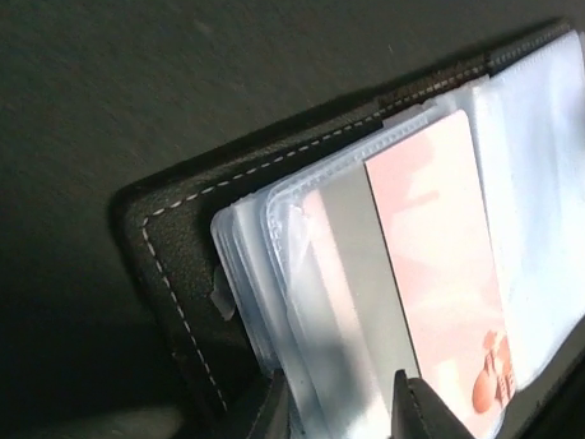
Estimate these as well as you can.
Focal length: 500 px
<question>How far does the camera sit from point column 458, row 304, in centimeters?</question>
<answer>12</answer>
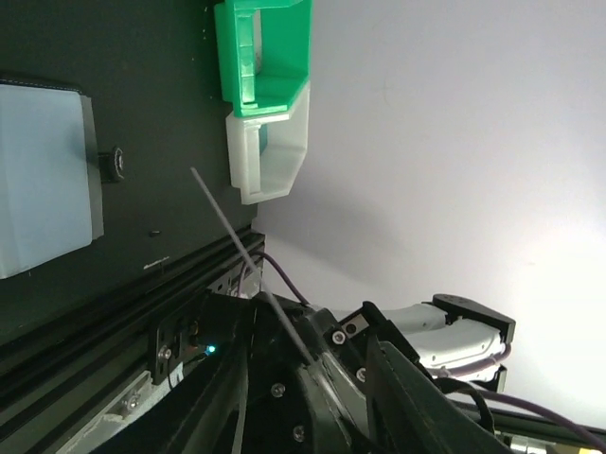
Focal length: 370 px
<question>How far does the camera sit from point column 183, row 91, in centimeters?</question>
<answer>35</answer>
